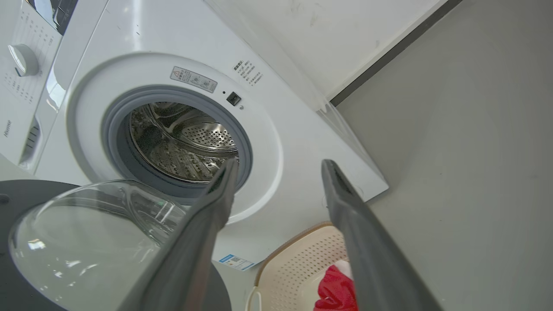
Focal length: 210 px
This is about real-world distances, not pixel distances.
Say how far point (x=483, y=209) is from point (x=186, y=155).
936 mm
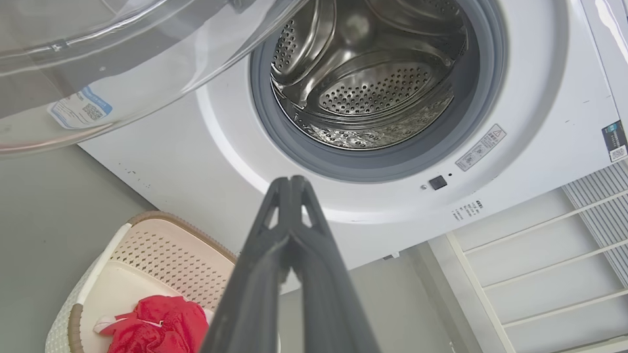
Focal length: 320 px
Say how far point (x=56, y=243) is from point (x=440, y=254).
1931 mm
